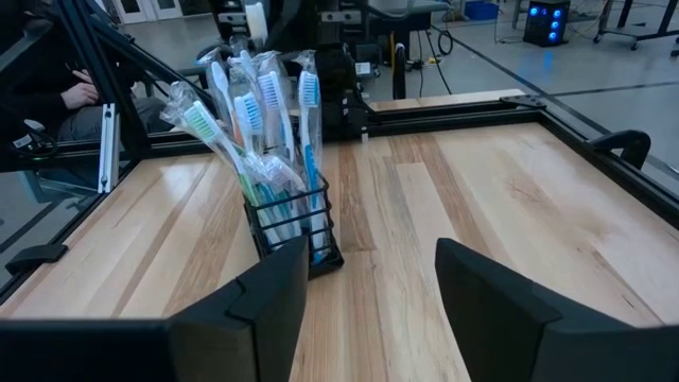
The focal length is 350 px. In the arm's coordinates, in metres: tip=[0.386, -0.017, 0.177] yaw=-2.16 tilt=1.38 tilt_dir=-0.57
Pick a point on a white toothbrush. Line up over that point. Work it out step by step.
White toothbrush: at (270, 83)
Spot straight below the gripper: below the image
Gap right in the image ≈ -0.066 m
Gap up in the image ≈ 0.196 m
Image right, in the arm's axes = (cos(yaw), sin(yaw)) = (cos(-2.16), sin(-2.16)) = (-0.556, -0.831)
Image up, in the arm's axes = (-sin(yaw), cos(yaw)) = (0.831, -0.556)
Move = gap right × image right + gap up × image up = -0.066 × (-0.556, -0.831) + 0.196 × (0.831, -0.556) = (0.200, -0.054) m
Target = tip + move = (0.386, -0.017) + (0.200, -0.054) = (0.586, -0.071) m
Length of the move = √(0.200² + (-0.054)²) = 0.207 m
Lined up to begin with (within 0.02 m)? 0.207 ≥ 0.02, so no
